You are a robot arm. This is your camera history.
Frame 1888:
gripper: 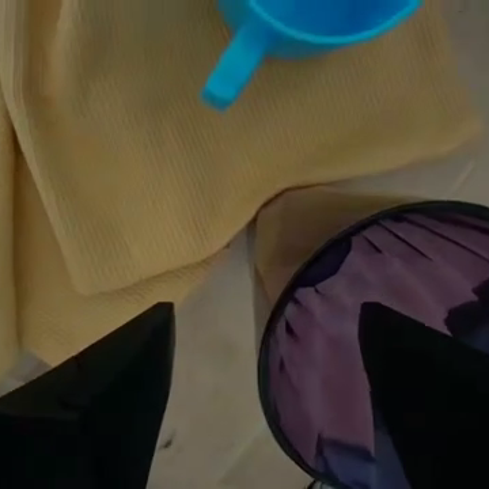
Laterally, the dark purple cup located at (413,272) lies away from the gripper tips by forty-five millimetres right.
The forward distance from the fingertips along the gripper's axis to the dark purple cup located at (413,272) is twenty-six millimetres.
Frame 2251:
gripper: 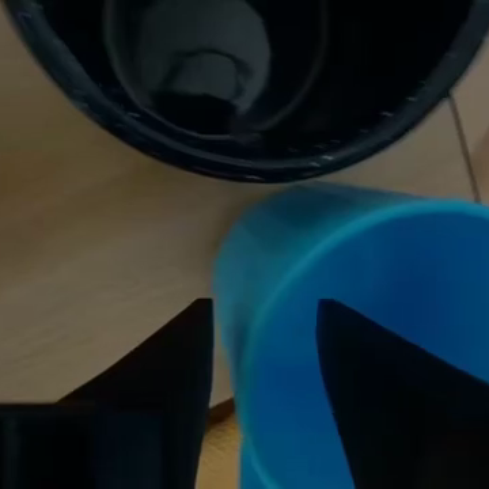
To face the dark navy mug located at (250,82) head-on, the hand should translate three millimetres left and fifty-eight millimetres up.
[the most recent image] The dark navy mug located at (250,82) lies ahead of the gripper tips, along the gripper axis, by eighty-three millimetres.
